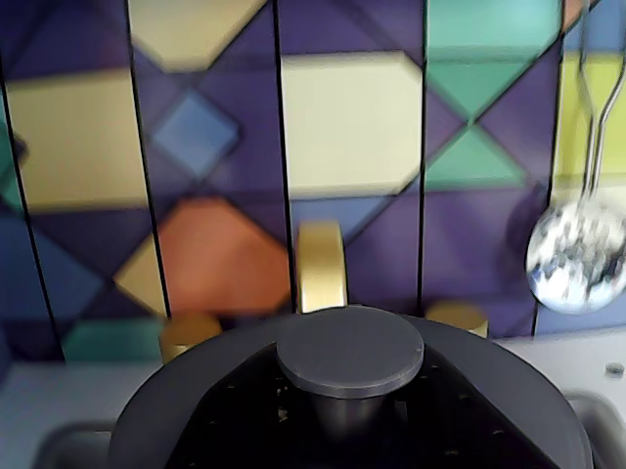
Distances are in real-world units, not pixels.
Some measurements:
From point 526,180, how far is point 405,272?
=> 7.1 cm
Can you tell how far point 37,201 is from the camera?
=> 28.2 cm
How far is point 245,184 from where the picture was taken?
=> 28.4 cm
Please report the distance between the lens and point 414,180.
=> 28.7 cm
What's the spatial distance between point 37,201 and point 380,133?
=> 15.7 cm
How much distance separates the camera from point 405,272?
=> 30.8 cm
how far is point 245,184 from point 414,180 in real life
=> 7.5 cm
